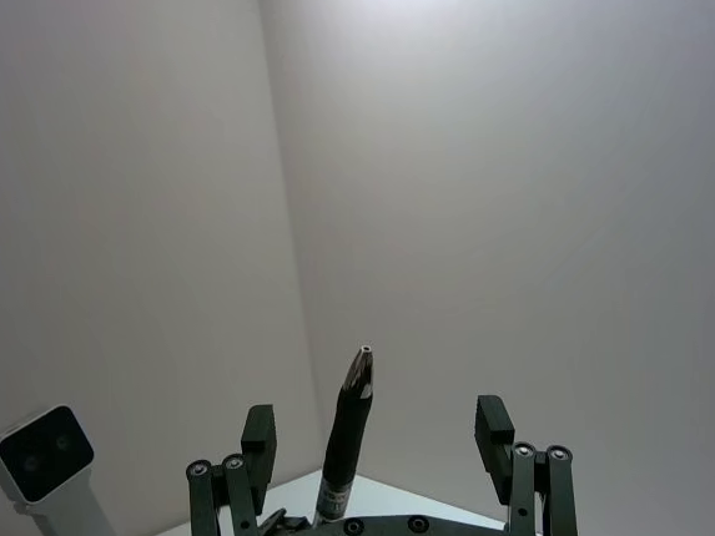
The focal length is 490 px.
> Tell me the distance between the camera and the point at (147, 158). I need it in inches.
30.6
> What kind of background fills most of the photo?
Plain, pale walls meeting at a corner fill most of the photo.
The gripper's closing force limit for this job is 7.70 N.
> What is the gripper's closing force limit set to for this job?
The closing force limit is set to 7.70 N.
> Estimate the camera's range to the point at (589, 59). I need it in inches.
20.2
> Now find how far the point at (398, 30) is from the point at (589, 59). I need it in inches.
11.1
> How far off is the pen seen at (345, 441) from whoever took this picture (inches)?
6.4
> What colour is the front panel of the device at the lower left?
The front panel of the device is black.
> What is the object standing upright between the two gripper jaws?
A pen
